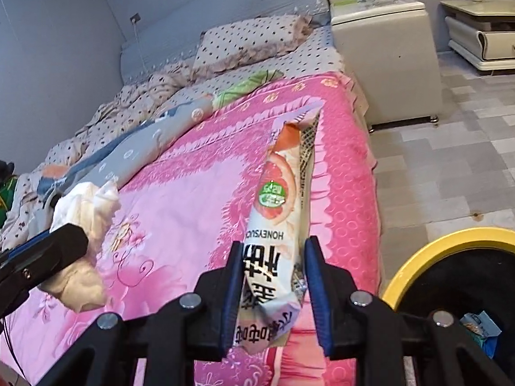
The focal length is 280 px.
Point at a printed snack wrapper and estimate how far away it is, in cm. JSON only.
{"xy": [278, 223], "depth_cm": 11.5}
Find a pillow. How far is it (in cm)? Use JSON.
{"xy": [236, 44], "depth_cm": 158.2}
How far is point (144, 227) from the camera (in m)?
0.53
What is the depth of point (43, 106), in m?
1.51
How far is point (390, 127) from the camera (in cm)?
130.8
